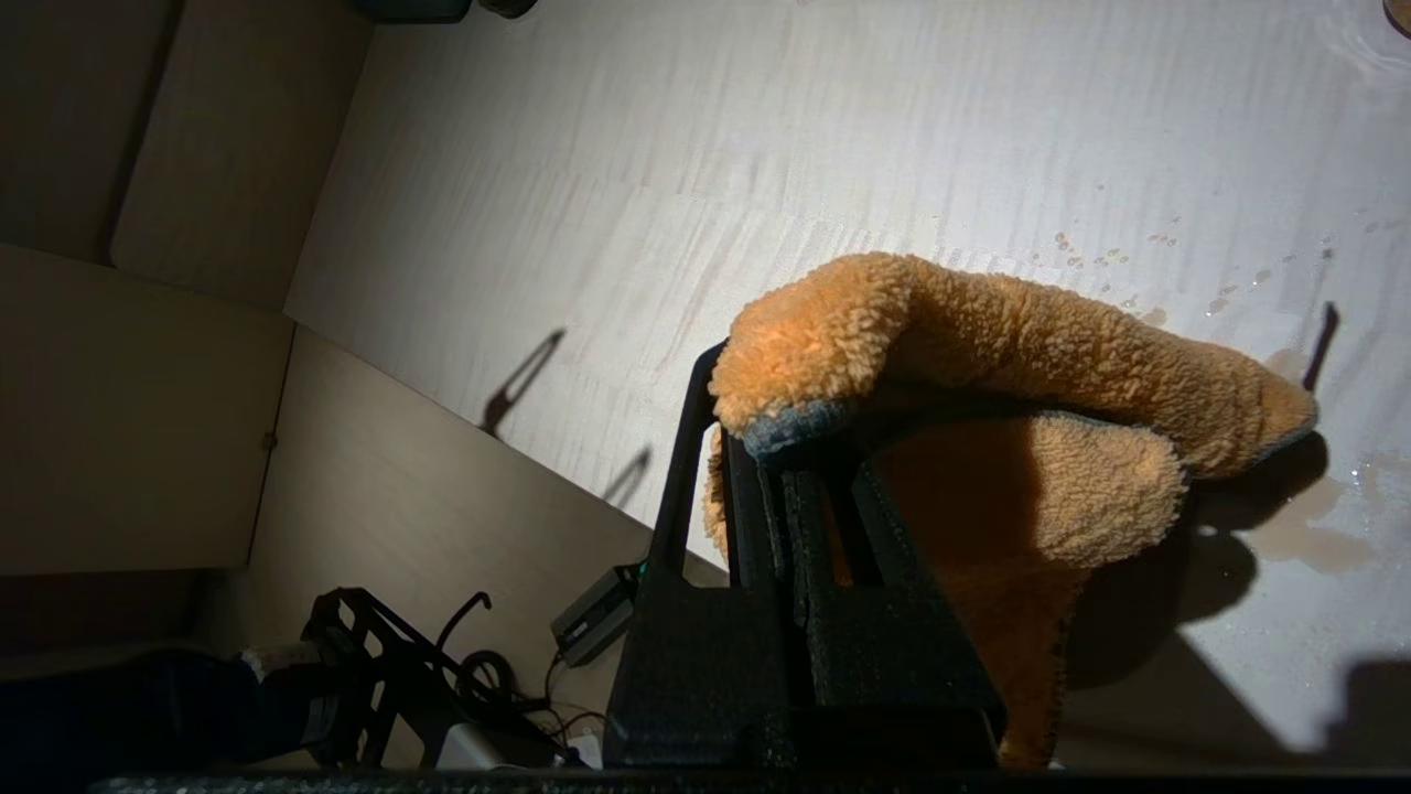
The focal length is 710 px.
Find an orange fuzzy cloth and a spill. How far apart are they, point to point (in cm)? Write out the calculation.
Orange fuzzy cloth: at (1036, 494), depth: about 16.2 cm
Spill: at (1335, 553), depth: about 25.3 cm
Difference in the image plane: about 15.6 cm
Depth difference = 25.3 - 16.2 = 9.1 cm
Straight-line distance = sqrt(difference in the image plane^2 + depth difference^2) = sqrt(15.6^2 + 9.1^2) = 18.1 cm
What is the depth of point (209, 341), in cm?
250.5
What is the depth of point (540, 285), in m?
0.520
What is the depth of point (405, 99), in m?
0.675
